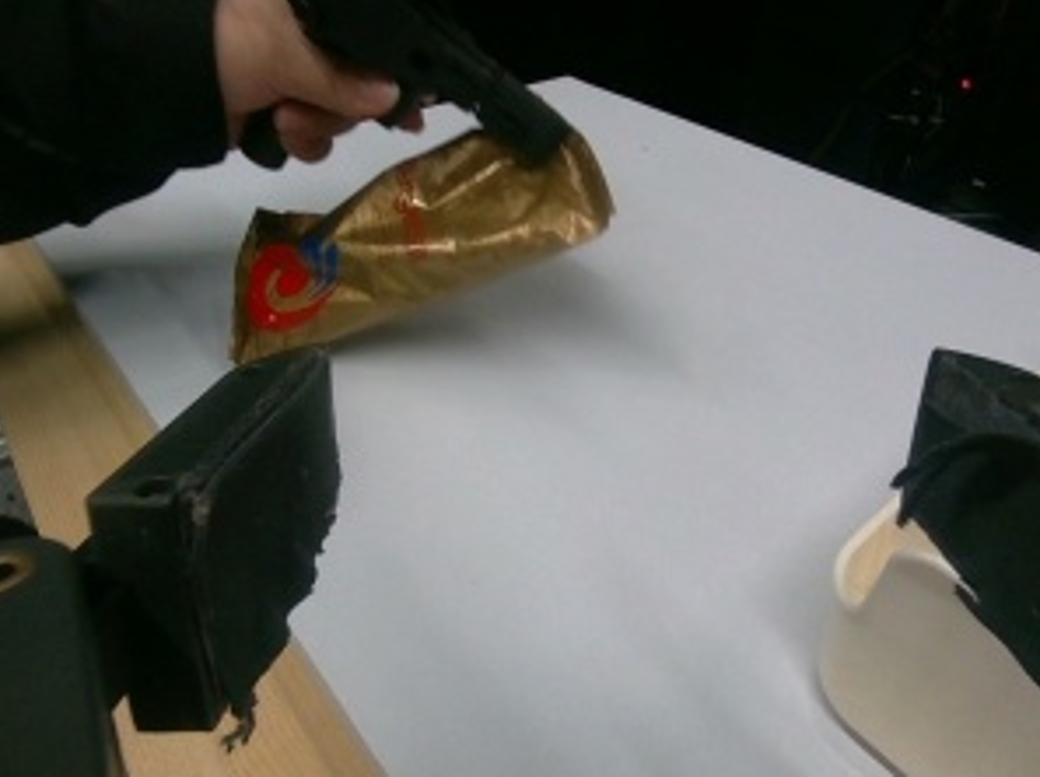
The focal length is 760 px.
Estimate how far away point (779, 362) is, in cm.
38.4
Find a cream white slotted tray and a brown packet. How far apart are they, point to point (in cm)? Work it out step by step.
Cream white slotted tray: pixel (929, 691), depth ≈ 18.9 cm
Brown packet: pixel (460, 215), depth ≈ 34.8 cm
Offset in the image plane ≈ 20.1 cm
Depth offset = 34.8 - 18.9 = 15.9 cm
Total distance = sqrt(offset in the image plane^2 + depth offset^2) = sqrt(20.1^2 + 15.9^2) = 25.6 cm
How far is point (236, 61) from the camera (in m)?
0.32
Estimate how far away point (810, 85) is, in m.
1.73
